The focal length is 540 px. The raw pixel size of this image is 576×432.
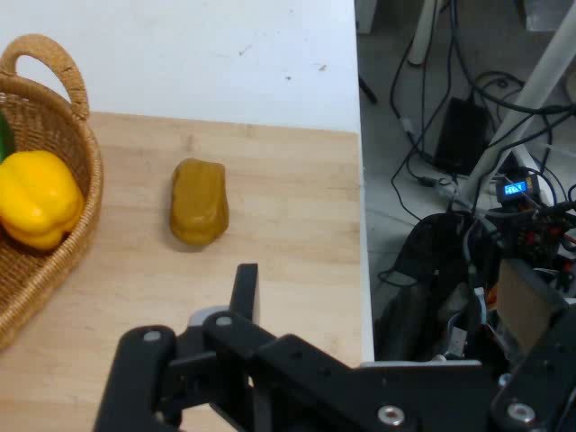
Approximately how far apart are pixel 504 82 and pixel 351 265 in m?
1.524

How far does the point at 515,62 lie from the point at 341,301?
5.421ft

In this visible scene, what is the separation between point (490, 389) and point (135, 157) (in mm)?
533

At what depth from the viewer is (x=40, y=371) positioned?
47.6cm

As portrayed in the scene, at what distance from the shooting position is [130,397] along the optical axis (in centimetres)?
10.6

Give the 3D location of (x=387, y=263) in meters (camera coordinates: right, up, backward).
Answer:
(0.273, -0.133, -1.503)

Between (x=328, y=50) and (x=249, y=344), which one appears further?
(x=328, y=50)

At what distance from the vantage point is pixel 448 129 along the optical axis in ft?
5.523

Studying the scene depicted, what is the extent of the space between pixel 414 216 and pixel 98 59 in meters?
1.105

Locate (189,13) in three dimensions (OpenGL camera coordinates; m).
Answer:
(-0.132, 0.268, -0.728)

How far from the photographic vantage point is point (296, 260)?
545 mm

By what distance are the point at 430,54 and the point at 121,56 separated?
1458 mm

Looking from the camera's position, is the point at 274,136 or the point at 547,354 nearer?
the point at 547,354

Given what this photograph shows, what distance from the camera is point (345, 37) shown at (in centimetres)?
73.1

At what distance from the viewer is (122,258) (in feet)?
1.746

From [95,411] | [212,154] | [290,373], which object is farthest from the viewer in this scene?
[212,154]

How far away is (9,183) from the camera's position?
1.561 ft

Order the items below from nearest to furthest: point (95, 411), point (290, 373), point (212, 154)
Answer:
point (290, 373) → point (95, 411) → point (212, 154)

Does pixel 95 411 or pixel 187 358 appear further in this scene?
pixel 95 411

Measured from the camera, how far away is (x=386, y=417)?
0.093 meters

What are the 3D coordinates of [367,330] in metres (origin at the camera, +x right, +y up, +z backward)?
(0.076, -0.111, -0.522)

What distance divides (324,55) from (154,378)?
2.131 ft

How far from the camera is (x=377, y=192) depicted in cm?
161.8
